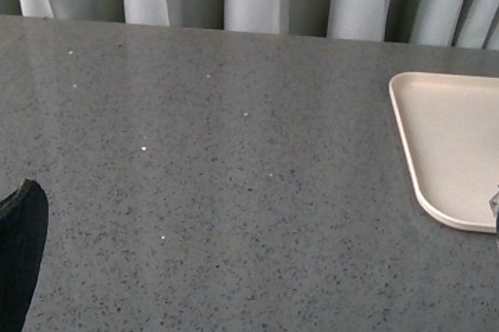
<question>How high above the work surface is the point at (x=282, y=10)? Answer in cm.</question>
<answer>3.3</answer>
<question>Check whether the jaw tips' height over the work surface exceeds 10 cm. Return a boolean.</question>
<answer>true</answer>
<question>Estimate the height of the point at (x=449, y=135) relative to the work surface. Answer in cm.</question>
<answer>0.0</answer>
